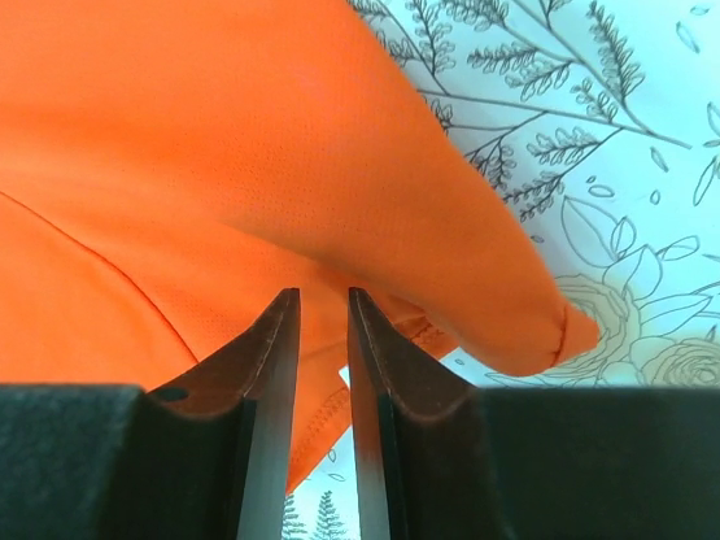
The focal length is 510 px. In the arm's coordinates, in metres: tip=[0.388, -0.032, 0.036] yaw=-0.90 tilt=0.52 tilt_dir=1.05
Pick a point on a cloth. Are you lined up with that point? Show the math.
Cloth: at (152, 149)
Spot straight below the gripper: (328, 286)
Error right in the picture ≈ -0.054 m
Error up in the picture ≈ 0.040 m
Picture right, in the arm's axes = (cos(yaw), sin(yaw)) = (cos(-0.90), sin(-0.90)) = (0.622, -0.783)
Picture up, in the arm's axes = (-sin(yaw), cos(yaw)) = (0.783, 0.622)
Move = error right × picture right + error up × picture up = -0.054 × (0.622, -0.783) + 0.040 × (0.783, 0.622) = (-0.002, 0.067) m
Goal = tip + move = (0.388, -0.032) + (-0.002, 0.067) = (0.386, 0.035) m
Length of the move = √((-0.002)² + 0.067²) = 0.067 m
Lined up (within 0.02 m)? 0.067 ≥ 0.02, so no
